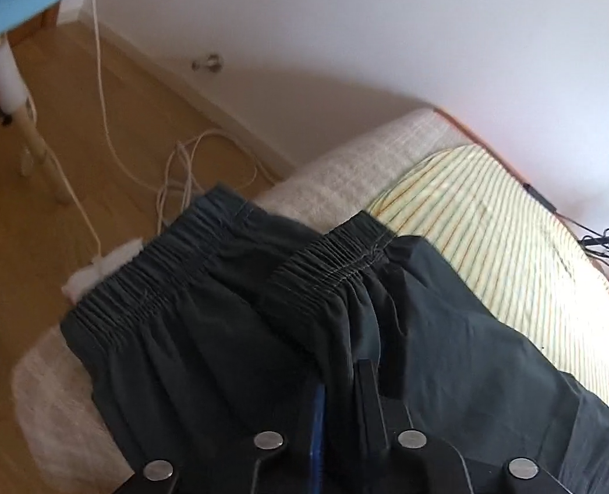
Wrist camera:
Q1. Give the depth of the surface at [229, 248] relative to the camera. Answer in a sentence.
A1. It's 0.155 metres away.

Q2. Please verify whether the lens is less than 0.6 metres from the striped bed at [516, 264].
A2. Yes.

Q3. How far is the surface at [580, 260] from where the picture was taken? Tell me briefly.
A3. Close to 0.426 metres.

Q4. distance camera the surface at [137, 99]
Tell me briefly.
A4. 0.766 metres or so.

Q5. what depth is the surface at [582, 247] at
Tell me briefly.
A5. 0.495 metres, roughly.

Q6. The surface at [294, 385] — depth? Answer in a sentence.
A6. The depth is 0.123 metres.

